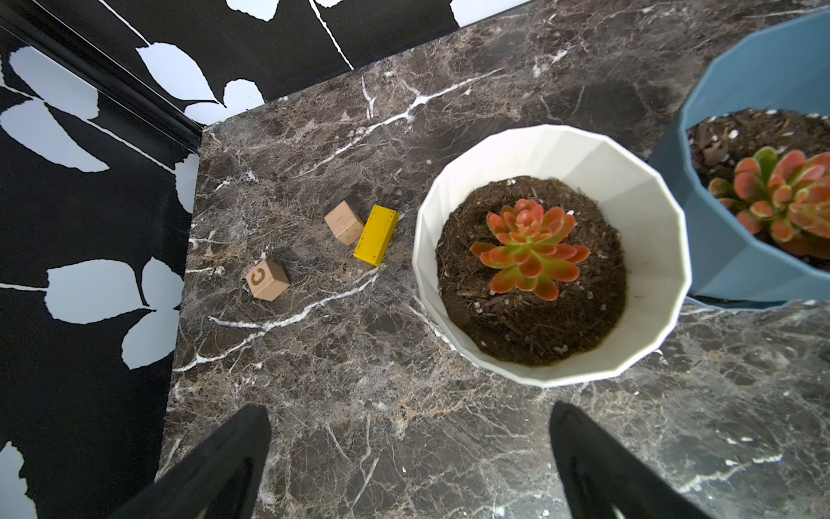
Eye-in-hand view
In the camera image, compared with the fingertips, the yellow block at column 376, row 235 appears higher.
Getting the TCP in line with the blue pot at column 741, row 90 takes 8.4 inches to the right and 3.6 inches up.
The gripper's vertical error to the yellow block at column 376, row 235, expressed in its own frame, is 1.5 inches down.
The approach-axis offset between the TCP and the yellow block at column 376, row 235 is 8.8 inches.
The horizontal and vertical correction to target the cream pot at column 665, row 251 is 5.2 inches to the right and 0.8 inches up.
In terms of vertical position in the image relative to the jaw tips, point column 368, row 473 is further down.
